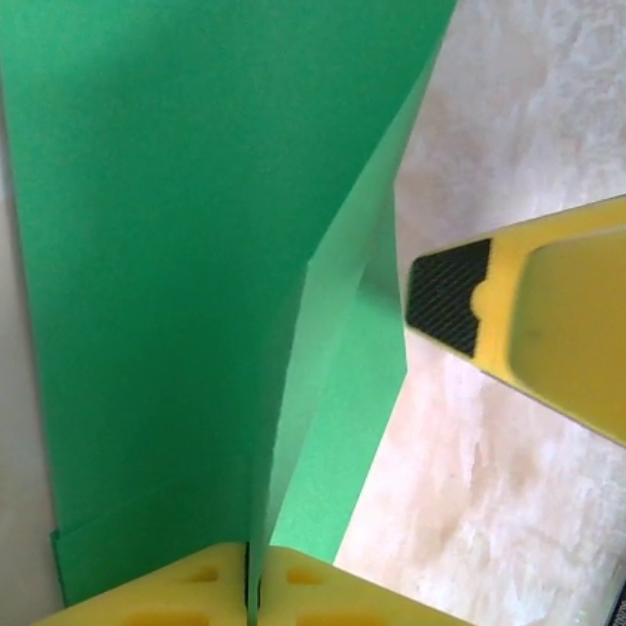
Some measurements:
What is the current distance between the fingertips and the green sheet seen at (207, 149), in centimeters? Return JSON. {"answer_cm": 7.0}
